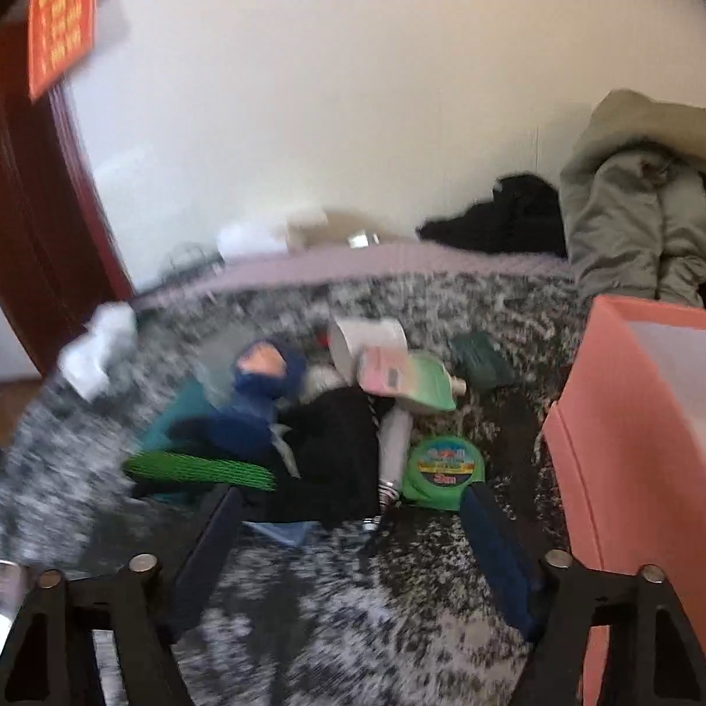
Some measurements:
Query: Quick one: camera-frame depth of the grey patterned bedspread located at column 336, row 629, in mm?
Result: about 185 millimeters
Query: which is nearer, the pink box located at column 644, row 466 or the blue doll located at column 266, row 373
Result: the pink box
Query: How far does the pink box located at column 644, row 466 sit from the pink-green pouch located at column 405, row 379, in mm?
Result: about 182 millimeters
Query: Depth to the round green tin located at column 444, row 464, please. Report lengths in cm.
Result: about 24.6 centimeters
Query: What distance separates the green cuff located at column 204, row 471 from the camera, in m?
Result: about 0.209 meters
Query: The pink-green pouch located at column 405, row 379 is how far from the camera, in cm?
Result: about 27.2 centimeters
